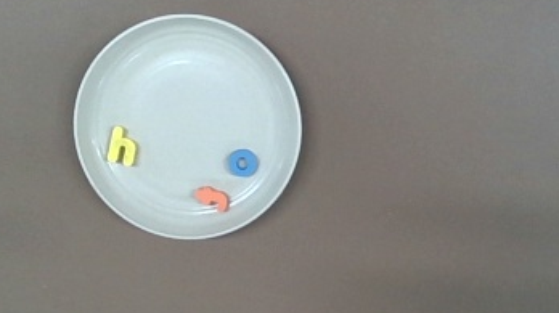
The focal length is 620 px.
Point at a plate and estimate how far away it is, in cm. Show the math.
Pixel: (187, 106)
Opposite edges: (74, 126), (301, 126)
Size in the image = 301 - 74 = 227 px
Physical size ≈ 19.9 cm
Distance = focal length * physical size / size in the image = 620 * 19.9 / 227 = 54.4 cm
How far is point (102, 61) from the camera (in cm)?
53.4
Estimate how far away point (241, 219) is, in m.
0.561
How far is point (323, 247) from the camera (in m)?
0.583
